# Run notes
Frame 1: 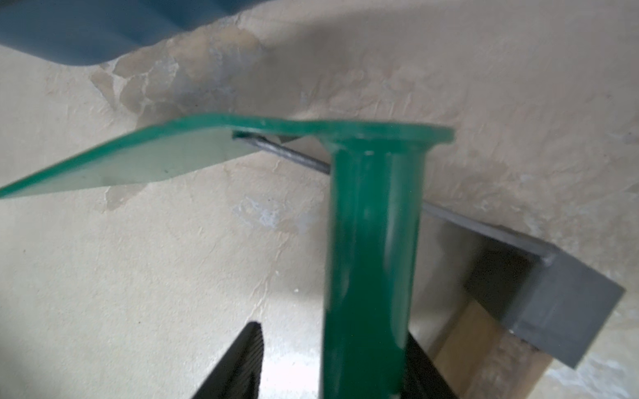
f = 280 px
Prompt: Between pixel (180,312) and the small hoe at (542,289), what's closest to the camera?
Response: The small hoe at (542,289).

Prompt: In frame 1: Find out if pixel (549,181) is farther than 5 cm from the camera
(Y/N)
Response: Y.

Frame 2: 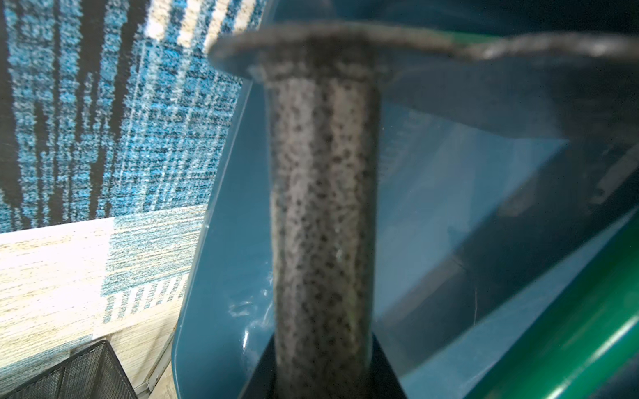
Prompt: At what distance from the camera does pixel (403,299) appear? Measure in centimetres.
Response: 17.3 cm.

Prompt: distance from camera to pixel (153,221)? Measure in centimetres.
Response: 25.0 cm.

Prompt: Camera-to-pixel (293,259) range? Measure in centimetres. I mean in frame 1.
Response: 13.9 cm.

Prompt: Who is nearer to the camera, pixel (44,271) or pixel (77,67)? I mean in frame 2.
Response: Pixel (77,67).

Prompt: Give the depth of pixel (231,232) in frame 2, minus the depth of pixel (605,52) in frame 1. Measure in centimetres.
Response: 7.7 cm.

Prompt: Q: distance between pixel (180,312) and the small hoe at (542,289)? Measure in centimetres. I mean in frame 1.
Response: 16.0 cm.

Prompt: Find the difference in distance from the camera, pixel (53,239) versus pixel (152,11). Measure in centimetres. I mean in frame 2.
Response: 7.4 cm.

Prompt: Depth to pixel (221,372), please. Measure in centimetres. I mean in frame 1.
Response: 7.4 cm.

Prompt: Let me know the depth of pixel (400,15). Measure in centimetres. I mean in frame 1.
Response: 12.6 cm.

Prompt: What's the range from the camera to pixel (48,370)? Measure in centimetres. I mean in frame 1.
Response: 16.5 cm.

